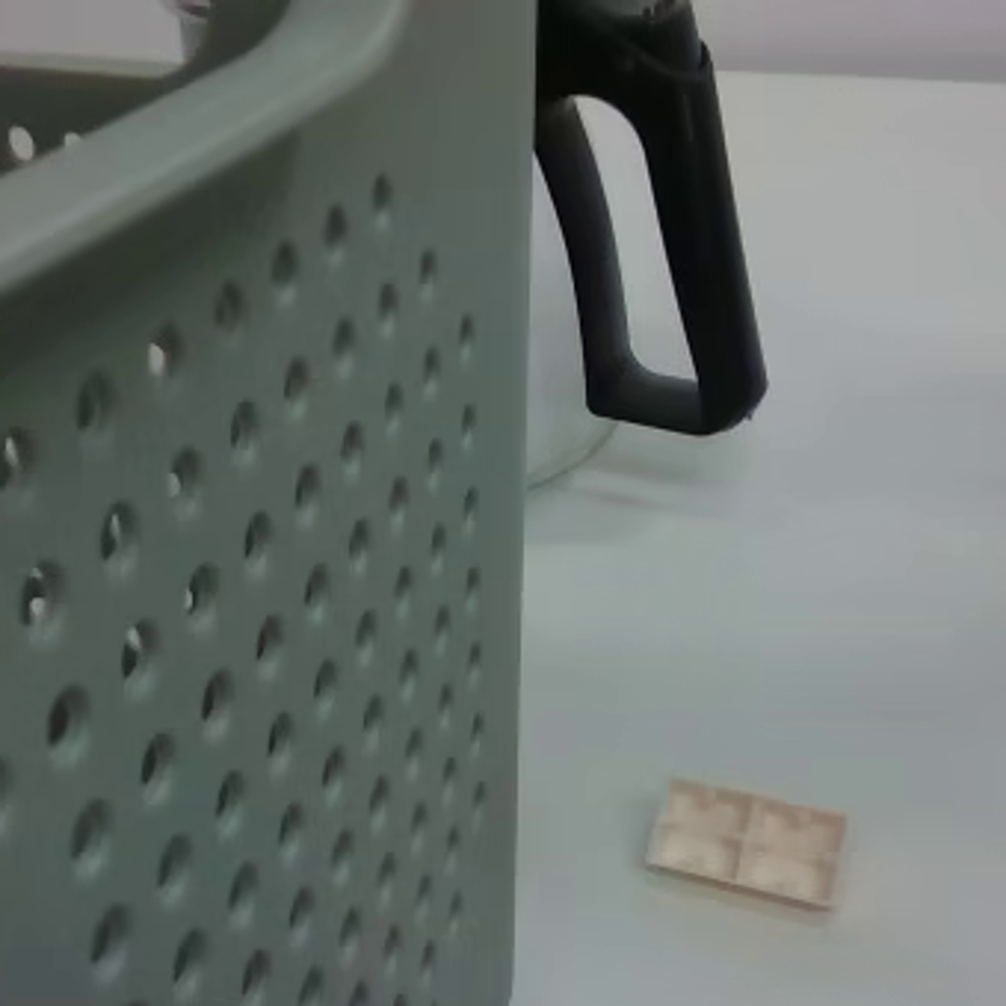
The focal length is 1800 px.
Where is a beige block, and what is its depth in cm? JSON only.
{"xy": [744, 838], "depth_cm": 30.3}
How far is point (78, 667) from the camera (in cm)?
13.2
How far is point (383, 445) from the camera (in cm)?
17.8
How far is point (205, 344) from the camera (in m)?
0.14
